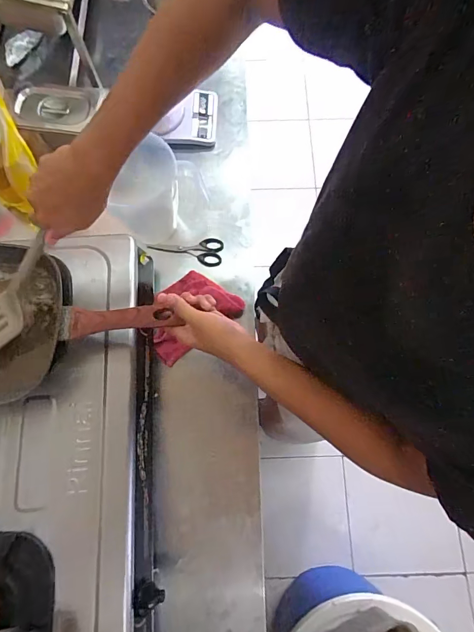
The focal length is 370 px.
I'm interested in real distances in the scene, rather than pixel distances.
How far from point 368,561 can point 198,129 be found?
1541 millimetres

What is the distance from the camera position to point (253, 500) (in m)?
0.635

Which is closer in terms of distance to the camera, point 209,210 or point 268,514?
point 209,210

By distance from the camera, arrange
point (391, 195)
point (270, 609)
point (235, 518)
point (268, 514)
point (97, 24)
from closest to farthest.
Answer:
point (391, 195) → point (235, 518) → point (97, 24) → point (270, 609) → point (268, 514)

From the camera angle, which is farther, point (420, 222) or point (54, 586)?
point (54, 586)

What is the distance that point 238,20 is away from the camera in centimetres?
35.6

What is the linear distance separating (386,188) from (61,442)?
21.55 inches

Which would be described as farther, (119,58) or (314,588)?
(314,588)

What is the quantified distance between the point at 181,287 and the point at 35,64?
69.9 cm

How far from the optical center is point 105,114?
14.91 inches

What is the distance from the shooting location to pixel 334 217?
0.433 m

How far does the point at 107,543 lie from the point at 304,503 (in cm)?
113.5

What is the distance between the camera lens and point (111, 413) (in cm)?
58.1

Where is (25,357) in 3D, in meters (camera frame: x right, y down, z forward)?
(-0.320, 0.062, 0.565)

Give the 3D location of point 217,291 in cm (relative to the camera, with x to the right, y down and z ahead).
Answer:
(-3.8, -4.8, 71.2)

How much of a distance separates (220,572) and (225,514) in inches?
3.49

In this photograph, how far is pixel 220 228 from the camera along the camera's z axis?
79.1 cm

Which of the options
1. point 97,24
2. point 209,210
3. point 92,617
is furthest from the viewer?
point 97,24

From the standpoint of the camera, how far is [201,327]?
0.496 metres

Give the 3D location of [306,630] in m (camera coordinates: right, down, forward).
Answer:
(0.175, 0.789, 0.938)

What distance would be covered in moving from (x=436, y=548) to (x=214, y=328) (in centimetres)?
147.2

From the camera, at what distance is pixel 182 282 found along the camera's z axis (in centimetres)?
73.9

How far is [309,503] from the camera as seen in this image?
4.882 feet
